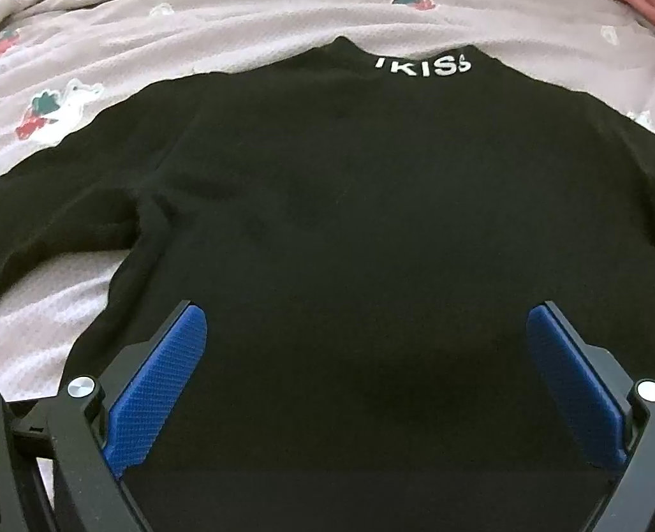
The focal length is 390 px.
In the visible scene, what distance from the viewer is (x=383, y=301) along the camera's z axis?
19.8cm

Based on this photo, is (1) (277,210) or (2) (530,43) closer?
(1) (277,210)

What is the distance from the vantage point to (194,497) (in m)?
0.146

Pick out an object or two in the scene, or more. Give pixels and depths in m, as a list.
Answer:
- black long-sleeved sweater (363,208): 0.231 m
- pale printed bedsheet (249,9): 0.361 m

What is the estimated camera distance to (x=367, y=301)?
19.8cm

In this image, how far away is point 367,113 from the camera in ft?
0.899

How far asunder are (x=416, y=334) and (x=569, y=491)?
11.6cm

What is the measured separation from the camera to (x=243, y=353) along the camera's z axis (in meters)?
0.181

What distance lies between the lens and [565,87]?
30.1cm

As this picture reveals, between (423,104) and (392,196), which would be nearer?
(392,196)

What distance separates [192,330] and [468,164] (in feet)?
0.695

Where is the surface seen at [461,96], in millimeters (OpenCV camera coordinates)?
(110, -137, 287)

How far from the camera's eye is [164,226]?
0.713 feet

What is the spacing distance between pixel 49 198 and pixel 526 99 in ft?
1.299

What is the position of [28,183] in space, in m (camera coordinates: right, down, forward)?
(-0.239, -0.052, 0.239)

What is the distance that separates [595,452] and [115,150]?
313mm

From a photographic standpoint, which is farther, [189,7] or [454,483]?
[189,7]

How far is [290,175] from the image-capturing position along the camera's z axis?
244 mm
